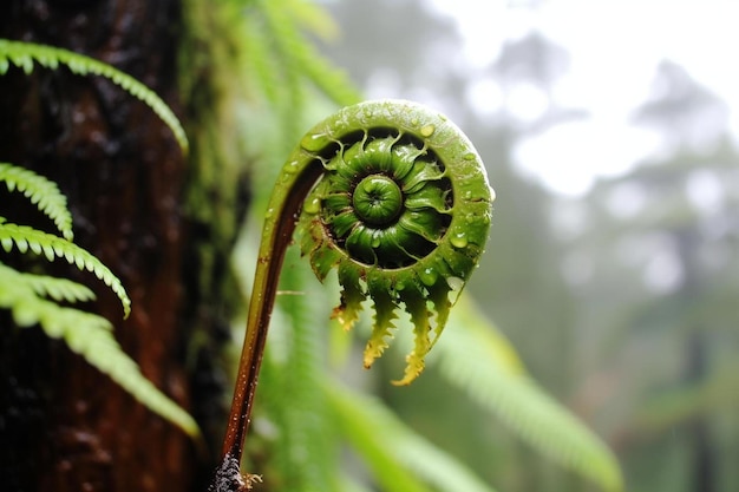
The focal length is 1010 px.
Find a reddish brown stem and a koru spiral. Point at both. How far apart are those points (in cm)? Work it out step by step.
Reddish brown stem: at (263, 307), depth: about 28.5 cm
Koru spiral: at (370, 235), depth: about 28.5 cm
Difference in the image plane: about 3.6 cm
Depth difference = 28.5 - 28.5 = 0.0 cm
Distance = sqrt(difference in the image plane^2 + depth difference^2) = sqrt(3.6^2 + 0.0^2) = 3.6 cm
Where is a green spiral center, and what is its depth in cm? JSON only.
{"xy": [378, 199], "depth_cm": 28.3}
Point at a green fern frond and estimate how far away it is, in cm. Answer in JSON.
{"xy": [59, 289], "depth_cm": 29.4}
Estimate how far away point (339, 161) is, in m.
0.29
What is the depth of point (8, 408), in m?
0.35
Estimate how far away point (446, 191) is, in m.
0.28
